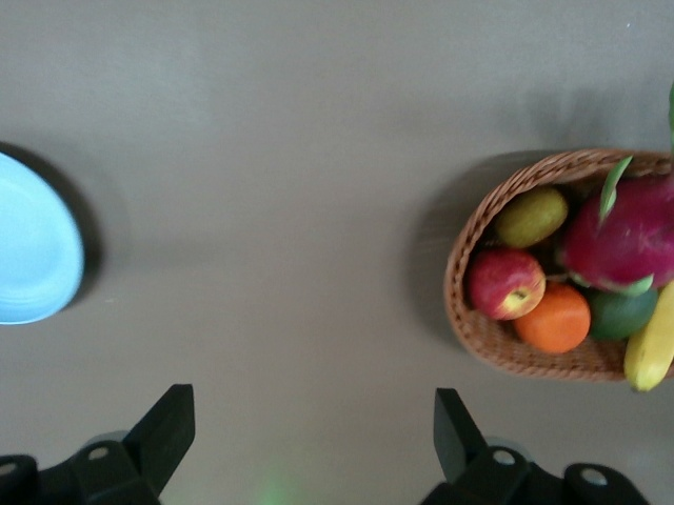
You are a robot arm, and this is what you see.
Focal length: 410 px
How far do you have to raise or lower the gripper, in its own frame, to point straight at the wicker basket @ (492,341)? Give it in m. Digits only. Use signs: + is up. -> -0.054
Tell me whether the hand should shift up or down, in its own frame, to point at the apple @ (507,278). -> up
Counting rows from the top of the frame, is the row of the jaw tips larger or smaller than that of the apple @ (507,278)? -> larger
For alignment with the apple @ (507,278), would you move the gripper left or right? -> right
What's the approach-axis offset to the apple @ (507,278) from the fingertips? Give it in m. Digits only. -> 0.220
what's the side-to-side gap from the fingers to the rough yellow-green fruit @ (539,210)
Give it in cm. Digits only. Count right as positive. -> +19.1
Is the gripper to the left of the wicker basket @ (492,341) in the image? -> yes
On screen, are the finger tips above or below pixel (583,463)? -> above
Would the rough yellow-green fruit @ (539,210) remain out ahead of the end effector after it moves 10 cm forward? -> yes
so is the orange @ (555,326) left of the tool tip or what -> no
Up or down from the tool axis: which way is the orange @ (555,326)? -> down
